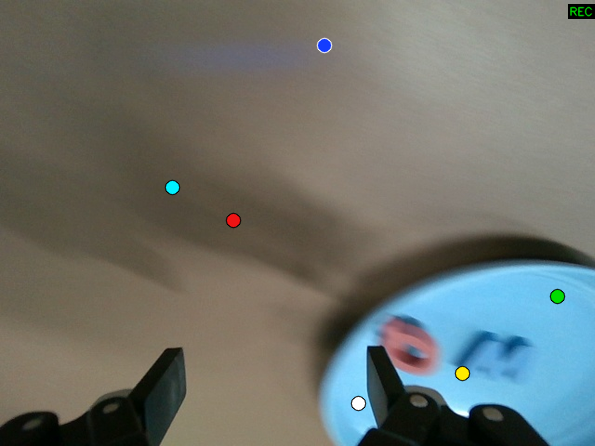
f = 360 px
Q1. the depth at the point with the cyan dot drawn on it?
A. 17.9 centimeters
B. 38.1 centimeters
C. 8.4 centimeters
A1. A

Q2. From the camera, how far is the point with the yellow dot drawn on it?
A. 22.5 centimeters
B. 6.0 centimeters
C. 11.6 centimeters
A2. A

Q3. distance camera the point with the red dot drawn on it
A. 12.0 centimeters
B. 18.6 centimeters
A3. B

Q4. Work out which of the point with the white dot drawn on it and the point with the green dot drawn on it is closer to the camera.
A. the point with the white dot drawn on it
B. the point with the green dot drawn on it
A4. B

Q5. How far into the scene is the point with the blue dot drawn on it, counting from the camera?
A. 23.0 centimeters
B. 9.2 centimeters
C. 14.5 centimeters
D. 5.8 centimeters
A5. C

